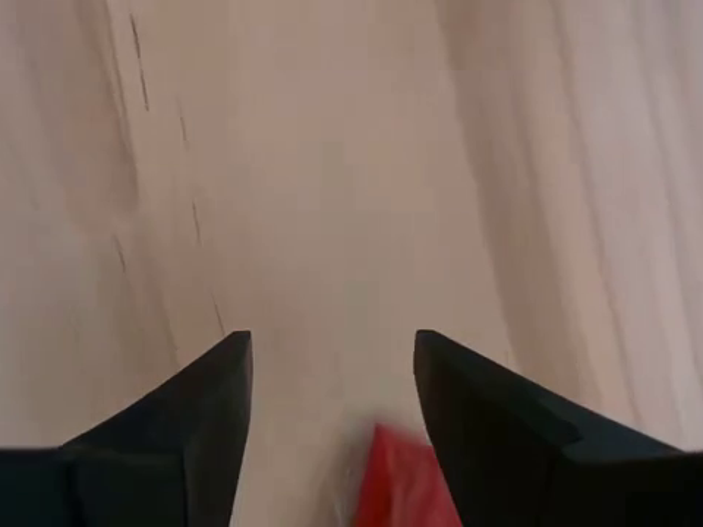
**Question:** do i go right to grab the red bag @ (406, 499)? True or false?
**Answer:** True

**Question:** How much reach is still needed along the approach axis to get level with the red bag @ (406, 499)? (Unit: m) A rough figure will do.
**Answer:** 0.02 m

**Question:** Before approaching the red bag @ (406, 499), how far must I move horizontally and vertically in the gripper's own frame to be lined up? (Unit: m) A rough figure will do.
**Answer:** 0.03 m right, 0.07 m down

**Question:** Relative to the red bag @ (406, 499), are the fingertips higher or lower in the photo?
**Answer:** Higher

